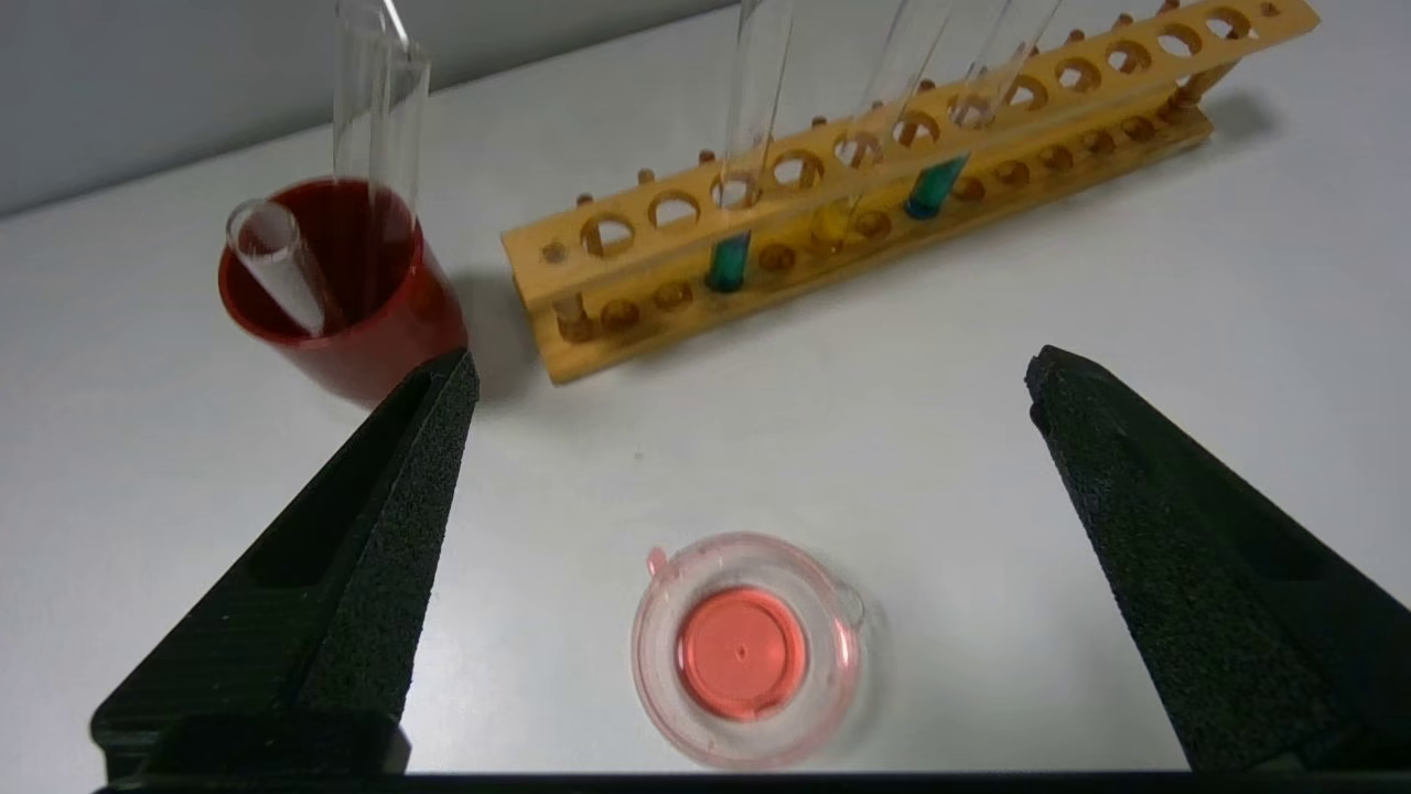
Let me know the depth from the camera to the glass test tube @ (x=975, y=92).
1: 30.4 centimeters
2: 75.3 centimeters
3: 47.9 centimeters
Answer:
1
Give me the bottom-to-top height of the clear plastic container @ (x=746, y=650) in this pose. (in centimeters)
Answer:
1.9 centimeters
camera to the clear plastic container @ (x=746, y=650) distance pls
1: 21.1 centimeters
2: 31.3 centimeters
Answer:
2
